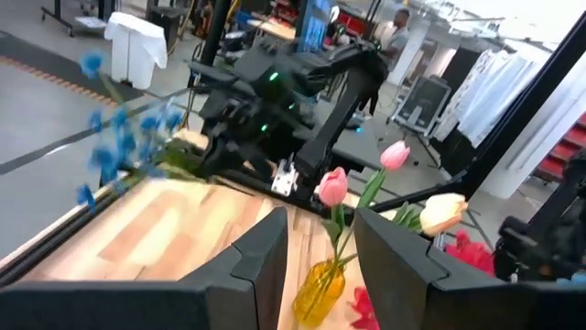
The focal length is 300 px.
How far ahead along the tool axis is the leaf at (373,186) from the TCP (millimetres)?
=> 319 millimetres forward.
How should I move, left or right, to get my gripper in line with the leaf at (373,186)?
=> My answer: right.
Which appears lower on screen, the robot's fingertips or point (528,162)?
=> In the image, the robot's fingertips appear lower than point (528,162).
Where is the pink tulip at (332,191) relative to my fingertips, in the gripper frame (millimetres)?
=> It's 29 millimetres to the right, 76 millimetres down and 193 millimetres forward.
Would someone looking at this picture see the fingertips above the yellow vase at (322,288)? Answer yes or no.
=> Yes.
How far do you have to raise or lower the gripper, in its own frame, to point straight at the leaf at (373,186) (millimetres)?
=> The gripper's vertical error to the leaf at (373,186), expressed in its own frame, is 125 millimetres down.
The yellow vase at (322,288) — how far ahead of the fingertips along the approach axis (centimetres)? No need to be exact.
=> 29 centimetres more.
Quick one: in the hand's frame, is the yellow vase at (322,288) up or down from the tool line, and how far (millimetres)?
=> It's 293 millimetres down.
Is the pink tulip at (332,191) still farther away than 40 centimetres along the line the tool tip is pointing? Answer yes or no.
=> No
